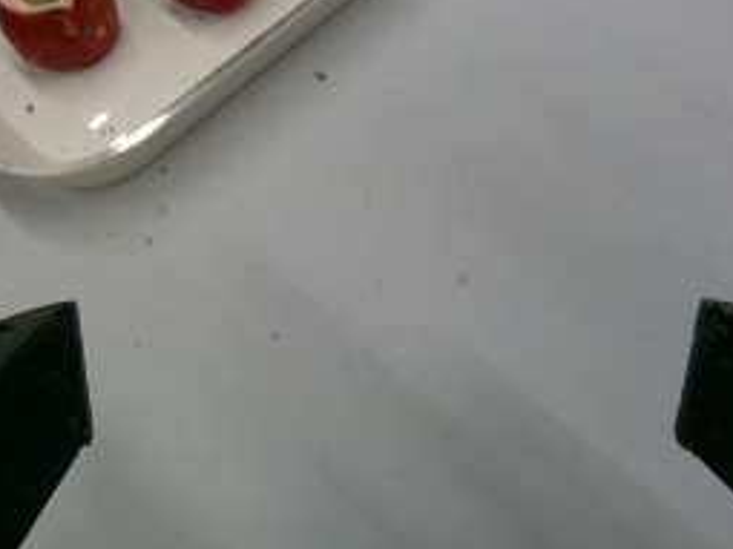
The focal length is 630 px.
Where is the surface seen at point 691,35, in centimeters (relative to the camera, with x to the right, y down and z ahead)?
(9.0, -6.7, 18.0)

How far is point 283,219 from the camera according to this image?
0.16 m

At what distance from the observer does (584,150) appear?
0.540ft

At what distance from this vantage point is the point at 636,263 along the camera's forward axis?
0.497 feet

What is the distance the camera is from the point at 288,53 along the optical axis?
17.7cm

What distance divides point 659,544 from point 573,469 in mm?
21

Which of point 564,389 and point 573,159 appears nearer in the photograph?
point 564,389

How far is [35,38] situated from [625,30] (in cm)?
16.1

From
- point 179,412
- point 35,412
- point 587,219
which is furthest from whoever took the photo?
point 587,219

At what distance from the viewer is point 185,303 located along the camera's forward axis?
14.6cm

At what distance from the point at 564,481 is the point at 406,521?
3.4cm

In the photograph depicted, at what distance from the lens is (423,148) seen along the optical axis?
6.48 inches

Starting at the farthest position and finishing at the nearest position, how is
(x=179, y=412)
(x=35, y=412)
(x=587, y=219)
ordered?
1. (x=587, y=219)
2. (x=179, y=412)
3. (x=35, y=412)

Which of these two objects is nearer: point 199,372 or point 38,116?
point 199,372

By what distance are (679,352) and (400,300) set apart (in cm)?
6.2

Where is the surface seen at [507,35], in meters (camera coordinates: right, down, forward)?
(0.040, -0.068, 0.180)

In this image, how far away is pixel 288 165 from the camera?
16.2cm

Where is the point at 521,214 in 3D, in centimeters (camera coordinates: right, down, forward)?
(3.8, -1.5, 15.7)

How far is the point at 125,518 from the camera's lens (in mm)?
126

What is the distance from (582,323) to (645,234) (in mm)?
29

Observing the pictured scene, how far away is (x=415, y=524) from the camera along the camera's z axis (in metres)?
0.13

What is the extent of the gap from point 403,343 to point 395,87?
7.3 centimetres

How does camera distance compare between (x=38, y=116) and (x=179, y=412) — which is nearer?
(x=179, y=412)
